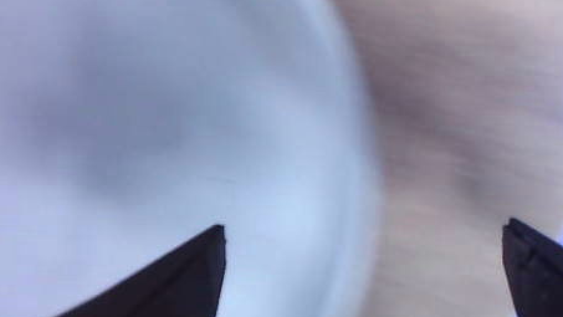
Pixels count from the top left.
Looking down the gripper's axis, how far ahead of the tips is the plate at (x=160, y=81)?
5.8 cm forward.
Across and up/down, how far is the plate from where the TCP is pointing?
Move 6.2 cm to the left and 2.4 cm up.
